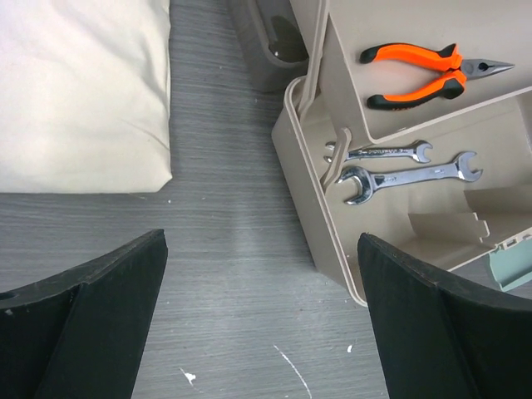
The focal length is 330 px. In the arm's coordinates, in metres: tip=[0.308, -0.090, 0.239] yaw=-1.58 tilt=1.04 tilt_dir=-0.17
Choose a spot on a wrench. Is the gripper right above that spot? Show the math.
Wrench: at (370, 182)
Spot straight below the gripper: (208, 241)
Error right in the picture ~ 0.193 m
Error up in the picture ~ 0.077 m
Picture right, in the arm's axes = (cos(yaw), sin(yaw)) = (cos(-1.58), sin(-1.58)) = (-0.009, -1.000)
Picture up, in the arm's axes = (-sin(yaw), cos(yaw)) = (1.000, -0.009)
Move = error right * picture right + error up * picture up = 0.193 * (-0.009, -1.000) + 0.077 * (1.000, -0.009) = (0.075, -0.194) m
New position = tip + move = (0.308, -0.090) + (0.075, -0.194) = (0.383, -0.284) m
Length of the move = sqrt(0.075**2 + (-0.194)**2) = 0.208 m
Lined up (within 0.02 m)? 0.208 >= 0.02, so no
